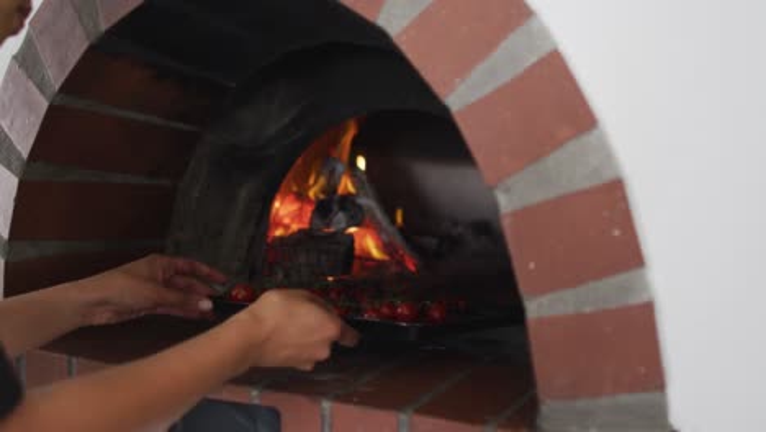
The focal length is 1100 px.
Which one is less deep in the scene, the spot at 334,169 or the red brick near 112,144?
The red brick near 112,144.

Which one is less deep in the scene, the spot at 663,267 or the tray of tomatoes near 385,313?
The spot at 663,267.

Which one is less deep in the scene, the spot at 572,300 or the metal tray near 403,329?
The spot at 572,300.

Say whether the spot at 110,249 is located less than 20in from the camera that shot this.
No.

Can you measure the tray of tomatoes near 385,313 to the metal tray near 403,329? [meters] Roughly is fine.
0.07m.

